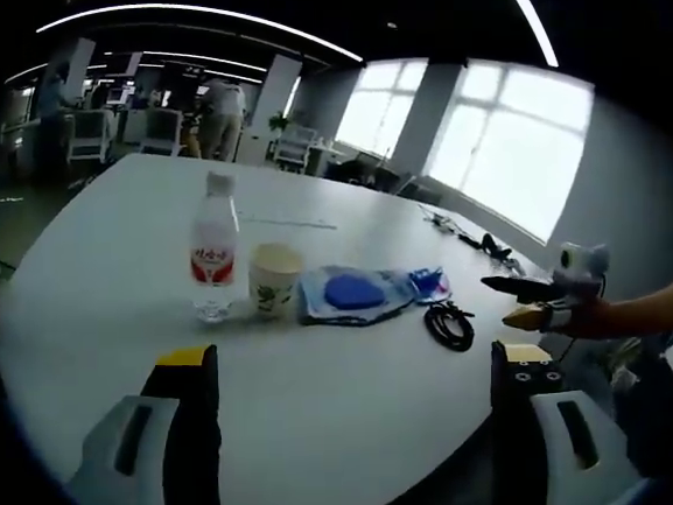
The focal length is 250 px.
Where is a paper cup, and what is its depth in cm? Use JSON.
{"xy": [274, 278], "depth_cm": 27.0}
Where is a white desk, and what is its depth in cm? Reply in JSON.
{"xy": [300, 421], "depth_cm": 18.7}
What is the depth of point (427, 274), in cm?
51.0
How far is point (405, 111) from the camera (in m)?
3.107
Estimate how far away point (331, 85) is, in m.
4.497
